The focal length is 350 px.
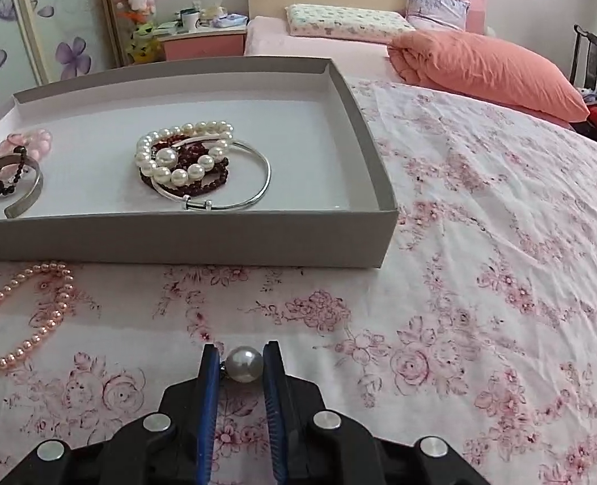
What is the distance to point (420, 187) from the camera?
0.678 feet

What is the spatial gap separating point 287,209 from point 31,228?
0.128 metres

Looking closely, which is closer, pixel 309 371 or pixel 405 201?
pixel 309 371

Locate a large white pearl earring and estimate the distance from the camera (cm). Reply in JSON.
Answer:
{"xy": [244, 365], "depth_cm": 11.3}

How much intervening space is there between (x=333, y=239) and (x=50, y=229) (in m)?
0.124

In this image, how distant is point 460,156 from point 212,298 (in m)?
0.204

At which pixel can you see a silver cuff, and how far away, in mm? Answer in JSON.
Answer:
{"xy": [25, 203], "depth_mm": 170}

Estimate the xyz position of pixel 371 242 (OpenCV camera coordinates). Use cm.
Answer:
(3.0, 0.0, 14.4)

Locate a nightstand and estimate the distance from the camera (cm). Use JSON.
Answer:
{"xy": [206, 41], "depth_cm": 159.1}

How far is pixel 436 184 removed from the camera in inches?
8.30

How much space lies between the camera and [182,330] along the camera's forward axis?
0.429 feet

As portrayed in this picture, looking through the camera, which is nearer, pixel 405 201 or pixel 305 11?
pixel 405 201

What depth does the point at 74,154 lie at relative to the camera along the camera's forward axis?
0.217 metres

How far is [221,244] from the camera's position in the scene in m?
0.140

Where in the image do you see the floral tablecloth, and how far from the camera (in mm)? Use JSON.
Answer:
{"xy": [469, 353], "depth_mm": 132}

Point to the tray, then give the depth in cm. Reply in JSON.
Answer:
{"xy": [140, 242], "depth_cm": 13.8}

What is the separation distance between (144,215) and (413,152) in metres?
0.188

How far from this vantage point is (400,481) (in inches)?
2.56

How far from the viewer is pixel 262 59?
0.272 meters

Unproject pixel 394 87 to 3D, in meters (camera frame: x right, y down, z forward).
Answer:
(0.102, -0.158, 0.325)

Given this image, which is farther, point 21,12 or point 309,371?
point 21,12

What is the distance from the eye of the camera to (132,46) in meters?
1.667

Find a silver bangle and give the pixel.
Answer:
(198, 205)
